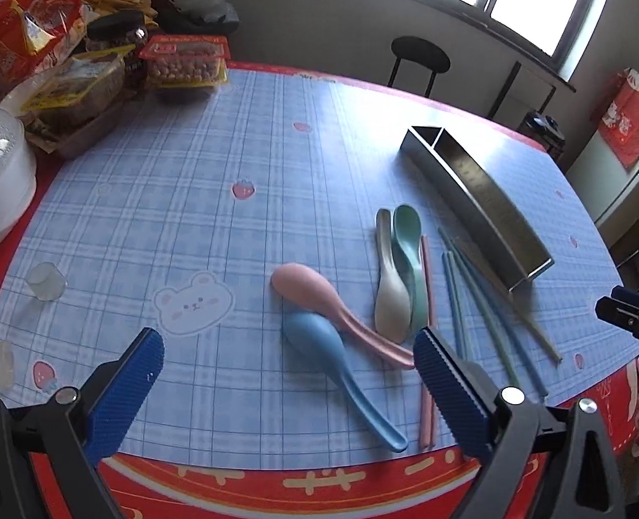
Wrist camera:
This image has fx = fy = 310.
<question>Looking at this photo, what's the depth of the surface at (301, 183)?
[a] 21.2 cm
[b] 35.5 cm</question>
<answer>[b] 35.5 cm</answer>
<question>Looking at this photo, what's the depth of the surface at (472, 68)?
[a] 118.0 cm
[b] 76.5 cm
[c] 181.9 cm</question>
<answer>[a] 118.0 cm</answer>
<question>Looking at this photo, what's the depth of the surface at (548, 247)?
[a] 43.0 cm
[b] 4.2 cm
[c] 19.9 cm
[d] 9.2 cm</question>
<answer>[a] 43.0 cm</answer>
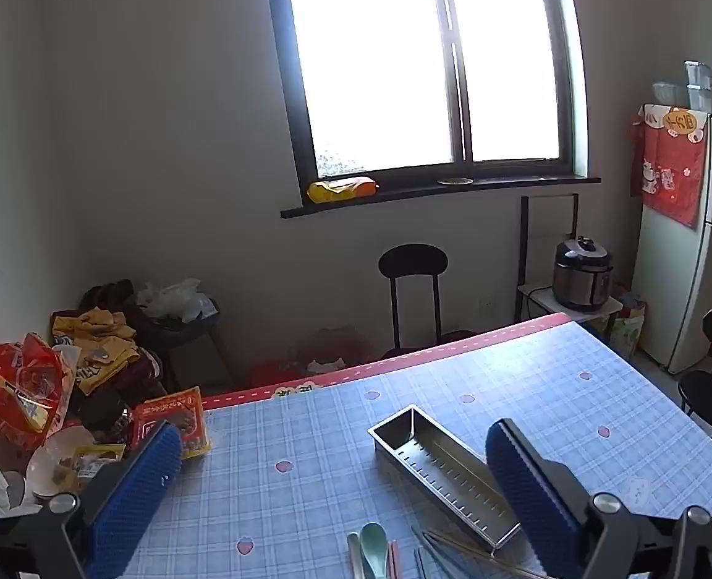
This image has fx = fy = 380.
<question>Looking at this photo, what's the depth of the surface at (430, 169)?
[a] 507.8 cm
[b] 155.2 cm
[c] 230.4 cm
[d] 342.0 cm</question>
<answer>[b] 155.2 cm</answer>
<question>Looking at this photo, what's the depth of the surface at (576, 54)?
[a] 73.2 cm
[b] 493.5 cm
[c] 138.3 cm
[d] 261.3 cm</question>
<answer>[c] 138.3 cm</answer>
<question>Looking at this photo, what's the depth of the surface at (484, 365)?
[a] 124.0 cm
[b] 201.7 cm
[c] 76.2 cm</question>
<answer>[c] 76.2 cm</answer>
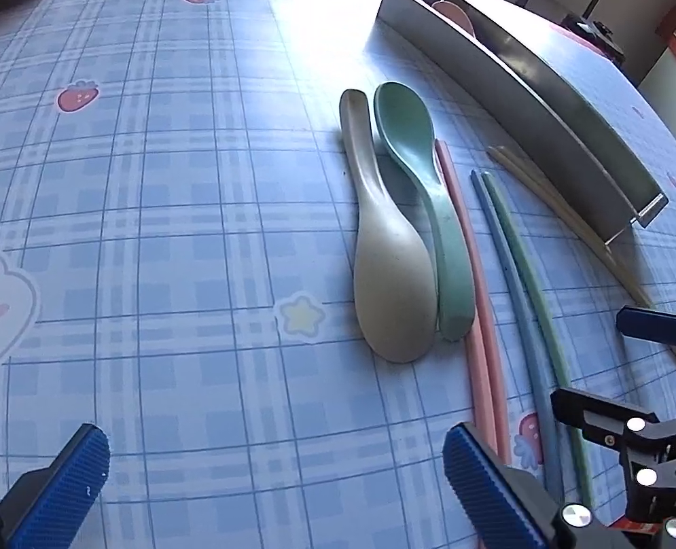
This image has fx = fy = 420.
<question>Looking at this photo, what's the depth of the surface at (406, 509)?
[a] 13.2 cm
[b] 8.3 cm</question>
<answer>[a] 13.2 cm</answer>
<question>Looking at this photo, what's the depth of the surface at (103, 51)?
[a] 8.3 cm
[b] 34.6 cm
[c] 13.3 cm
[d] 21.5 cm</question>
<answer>[d] 21.5 cm</answer>
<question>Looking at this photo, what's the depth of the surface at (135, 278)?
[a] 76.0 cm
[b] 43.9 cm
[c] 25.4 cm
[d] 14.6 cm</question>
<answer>[d] 14.6 cm</answer>
